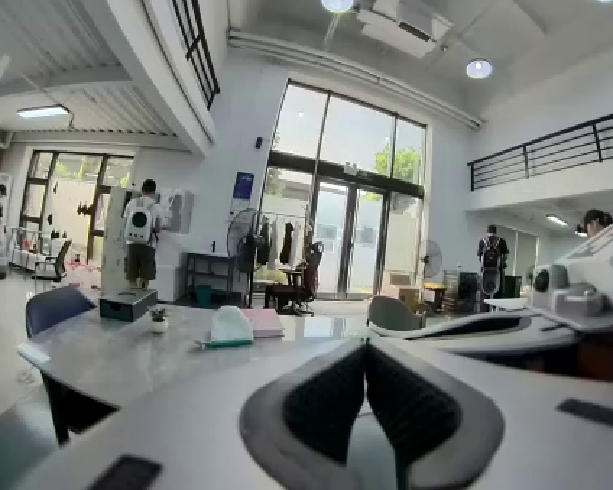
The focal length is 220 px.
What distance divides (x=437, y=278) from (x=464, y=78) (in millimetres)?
4819

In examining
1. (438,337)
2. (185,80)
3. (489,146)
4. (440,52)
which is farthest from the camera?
(489,146)

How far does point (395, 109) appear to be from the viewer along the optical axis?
402.8cm

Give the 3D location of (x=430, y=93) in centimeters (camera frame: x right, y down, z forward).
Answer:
(259.4, -344.7, 366.1)

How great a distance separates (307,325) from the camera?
3.087 feet

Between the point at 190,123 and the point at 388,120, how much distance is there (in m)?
3.900

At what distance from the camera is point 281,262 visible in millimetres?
3654

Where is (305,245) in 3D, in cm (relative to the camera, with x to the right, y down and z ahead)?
(-1.7, 0.1, 387.7)

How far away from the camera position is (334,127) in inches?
159.17

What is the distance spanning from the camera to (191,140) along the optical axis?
2961 mm

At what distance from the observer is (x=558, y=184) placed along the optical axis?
1.997 metres

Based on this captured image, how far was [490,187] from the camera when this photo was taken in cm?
345.5

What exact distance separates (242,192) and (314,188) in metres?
1.304

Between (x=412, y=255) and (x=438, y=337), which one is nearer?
(x=438, y=337)

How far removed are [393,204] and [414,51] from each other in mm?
3228

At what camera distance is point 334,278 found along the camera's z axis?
4.187 metres

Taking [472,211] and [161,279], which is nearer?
[161,279]

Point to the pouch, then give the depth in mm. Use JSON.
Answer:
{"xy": [230, 325], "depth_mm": 766}
